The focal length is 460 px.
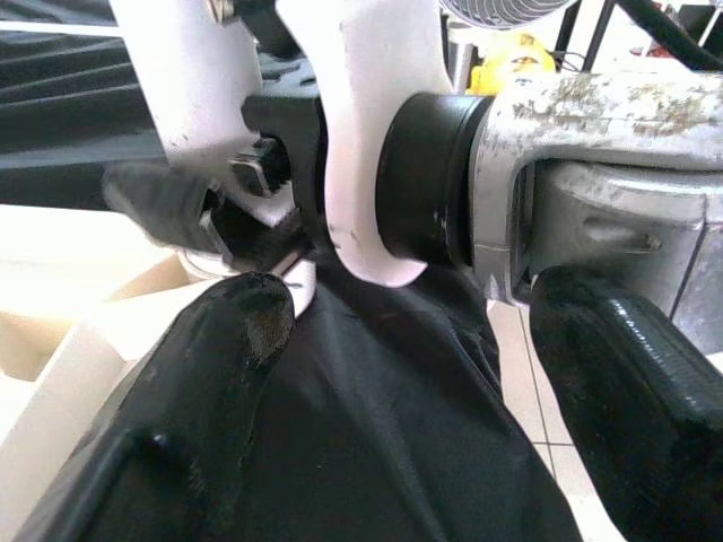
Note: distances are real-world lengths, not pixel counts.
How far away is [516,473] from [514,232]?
12.5cm

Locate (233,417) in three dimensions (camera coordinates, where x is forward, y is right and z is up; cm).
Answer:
(6.7, -1.9, -2.1)

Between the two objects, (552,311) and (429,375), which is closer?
(552,311)

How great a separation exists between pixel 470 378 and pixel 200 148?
0.490 feet

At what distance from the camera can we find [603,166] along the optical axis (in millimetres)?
80

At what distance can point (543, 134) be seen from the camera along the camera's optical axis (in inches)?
3.30

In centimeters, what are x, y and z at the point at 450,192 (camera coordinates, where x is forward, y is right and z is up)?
(9.6, 1.7, 1.7)

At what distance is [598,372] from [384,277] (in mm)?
60

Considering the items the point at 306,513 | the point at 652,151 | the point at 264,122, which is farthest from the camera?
the point at 306,513

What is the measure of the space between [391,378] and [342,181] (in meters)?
0.124

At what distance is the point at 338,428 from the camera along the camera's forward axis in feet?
0.604

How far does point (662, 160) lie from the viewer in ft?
0.245

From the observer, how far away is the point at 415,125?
98 mm

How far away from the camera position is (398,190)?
0.100 meters

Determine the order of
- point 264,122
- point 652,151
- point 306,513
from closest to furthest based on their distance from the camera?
point 652,151, point 264,122, point 306,513

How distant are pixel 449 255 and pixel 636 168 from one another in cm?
4.0

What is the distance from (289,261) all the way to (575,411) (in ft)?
0.248

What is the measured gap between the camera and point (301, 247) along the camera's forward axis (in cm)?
12.2

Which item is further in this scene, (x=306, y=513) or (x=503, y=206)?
(x=306, y=513)

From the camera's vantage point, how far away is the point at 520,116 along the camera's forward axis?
0.087 meters

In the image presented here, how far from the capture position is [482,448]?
0.609ft

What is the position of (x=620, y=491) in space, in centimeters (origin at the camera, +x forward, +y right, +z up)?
(6.6, 3.7, -3.2)
